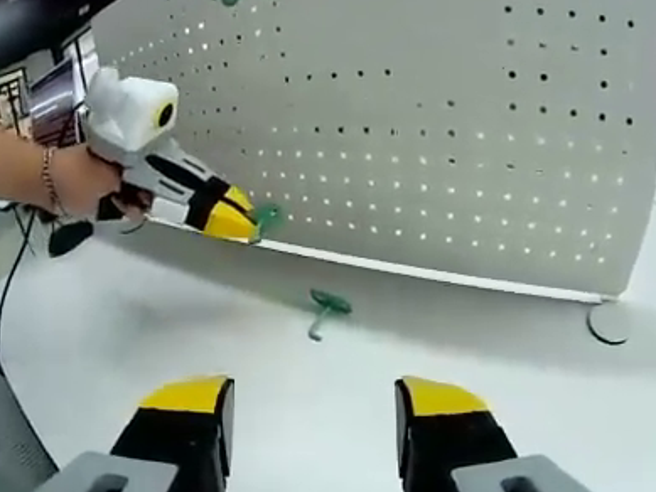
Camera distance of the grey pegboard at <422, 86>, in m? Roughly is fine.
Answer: It's 0.27 meters away.
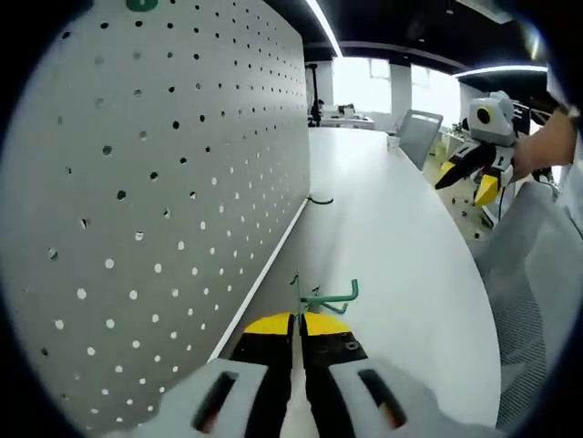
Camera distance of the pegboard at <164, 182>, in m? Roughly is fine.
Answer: It's 0.10 meters away.
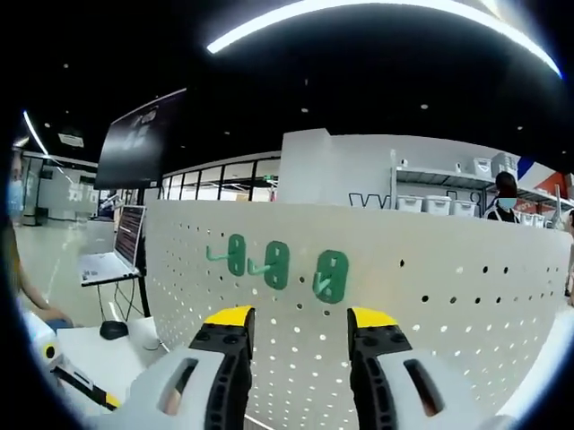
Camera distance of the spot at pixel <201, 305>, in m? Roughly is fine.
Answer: It's 0.22 meters away.
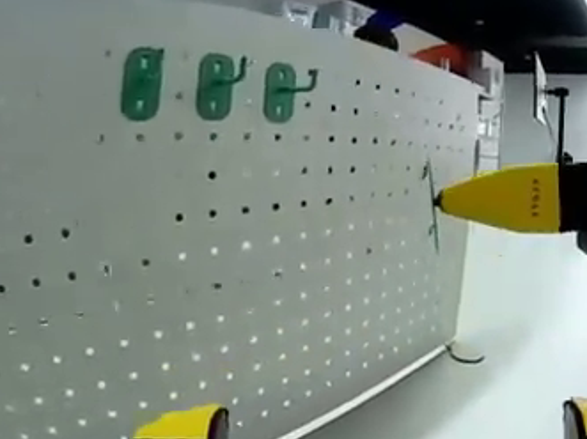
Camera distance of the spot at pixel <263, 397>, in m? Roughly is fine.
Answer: It's 0.30 meters away.
